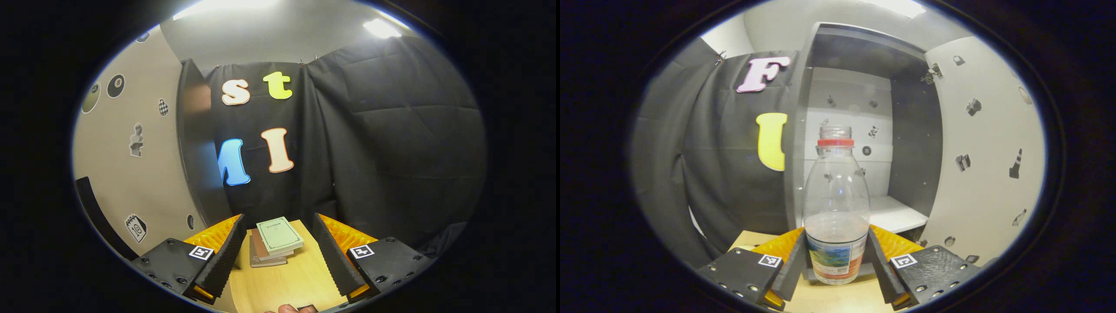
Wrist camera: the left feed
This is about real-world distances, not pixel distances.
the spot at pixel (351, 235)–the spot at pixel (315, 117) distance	860 millimetres
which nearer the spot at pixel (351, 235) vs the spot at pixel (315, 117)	The spot at pixel (351, 235)
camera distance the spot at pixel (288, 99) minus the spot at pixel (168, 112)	646 millimetres
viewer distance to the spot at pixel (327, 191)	830 millimetres
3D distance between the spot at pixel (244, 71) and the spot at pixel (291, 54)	497 millimetres
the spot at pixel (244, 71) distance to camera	777 millimetres
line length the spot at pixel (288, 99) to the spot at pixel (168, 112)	804 millimetres
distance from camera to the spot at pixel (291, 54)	888 millimetres
